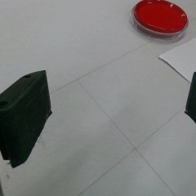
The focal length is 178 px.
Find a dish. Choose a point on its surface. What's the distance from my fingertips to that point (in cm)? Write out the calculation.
Where the fingertips would meet: at (114, 90), depth: about 10.8 cm
Dish: at (160, 18), depth: about 24.6 cm
Ahead = object depth - fingertip depth = 24.6 - 10.8 = 13.8 cm
Right of the fingertips: about 7.0 cm
Down from the fingertips: about -10.7 cm
Distance = sqrt(ahead^2 + right^2 + down^2) = sqrt(13.8^2 + 7.0^2 + (-10.7)^2) = 18.8 cm
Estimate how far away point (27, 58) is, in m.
0.200
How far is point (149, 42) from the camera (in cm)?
23.4
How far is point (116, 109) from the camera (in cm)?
17.5
